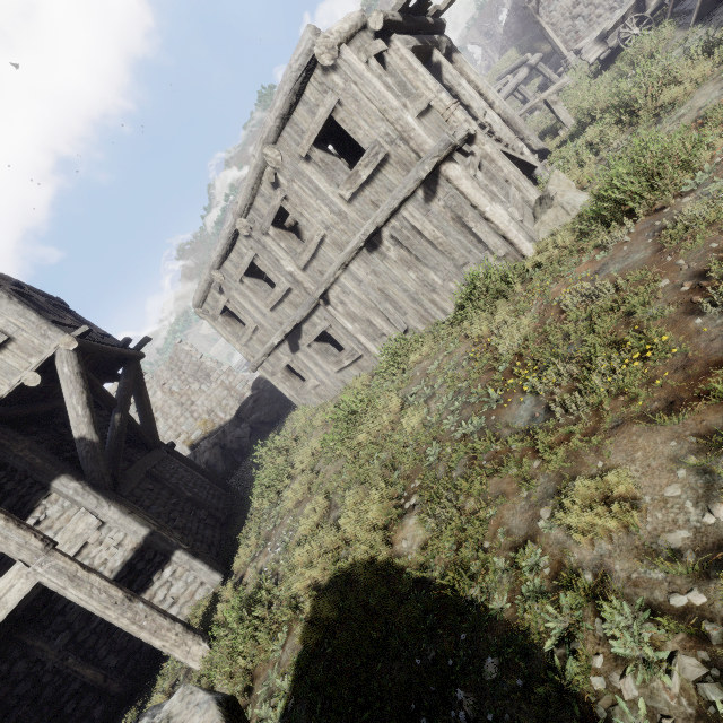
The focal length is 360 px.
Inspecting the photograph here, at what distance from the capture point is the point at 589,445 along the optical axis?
10.2ft

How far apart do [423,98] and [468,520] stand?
25.9 feet

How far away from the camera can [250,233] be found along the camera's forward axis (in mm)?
9438

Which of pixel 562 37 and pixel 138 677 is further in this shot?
pixel 562 37

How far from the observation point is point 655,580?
2.15 m

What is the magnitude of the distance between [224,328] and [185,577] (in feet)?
24.7

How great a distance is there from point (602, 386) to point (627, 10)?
703 inches

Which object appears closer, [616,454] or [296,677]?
[616,454]

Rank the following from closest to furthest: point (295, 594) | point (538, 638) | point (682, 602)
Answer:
point (682, 602), point (538, 638), point (295, 594)

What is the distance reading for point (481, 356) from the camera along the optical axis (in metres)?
5.47

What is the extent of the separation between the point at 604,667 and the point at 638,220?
17.4 feet

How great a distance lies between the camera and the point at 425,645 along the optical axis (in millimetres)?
2984

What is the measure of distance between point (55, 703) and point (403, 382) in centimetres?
938

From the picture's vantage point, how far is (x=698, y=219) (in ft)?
13.4

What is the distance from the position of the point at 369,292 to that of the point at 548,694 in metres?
7.78

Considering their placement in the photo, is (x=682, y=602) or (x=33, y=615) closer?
(x=682, y=602)

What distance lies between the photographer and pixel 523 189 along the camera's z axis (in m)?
8.19

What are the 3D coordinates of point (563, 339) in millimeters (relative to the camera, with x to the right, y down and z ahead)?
(2504, -274, 4488)

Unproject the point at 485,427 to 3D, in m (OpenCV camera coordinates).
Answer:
(1.53, 0.82, 4.47)

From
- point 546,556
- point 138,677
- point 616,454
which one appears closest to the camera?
point 546,556

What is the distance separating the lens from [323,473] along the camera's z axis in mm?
7570

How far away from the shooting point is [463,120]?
7.68 m

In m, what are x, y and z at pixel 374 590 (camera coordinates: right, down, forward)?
(0.14, 2.52, 3.98)
